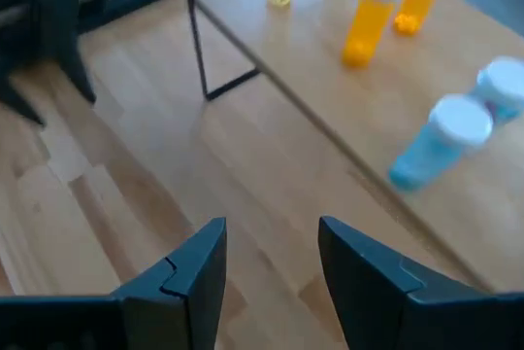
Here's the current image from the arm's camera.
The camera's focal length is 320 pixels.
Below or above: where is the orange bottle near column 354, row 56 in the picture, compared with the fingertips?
above
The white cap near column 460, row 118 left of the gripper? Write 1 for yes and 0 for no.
0
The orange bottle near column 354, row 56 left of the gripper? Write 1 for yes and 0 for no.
0
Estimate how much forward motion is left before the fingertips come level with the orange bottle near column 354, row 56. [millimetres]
158 mm
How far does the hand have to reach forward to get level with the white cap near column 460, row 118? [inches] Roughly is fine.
2 in
